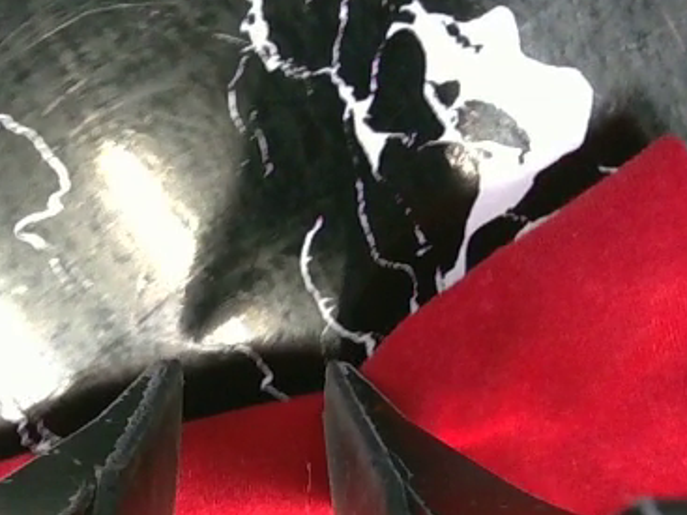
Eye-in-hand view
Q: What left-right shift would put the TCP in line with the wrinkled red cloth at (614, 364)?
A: Right 6.5 cm.
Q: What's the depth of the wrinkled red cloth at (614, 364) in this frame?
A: 12.9 cm.
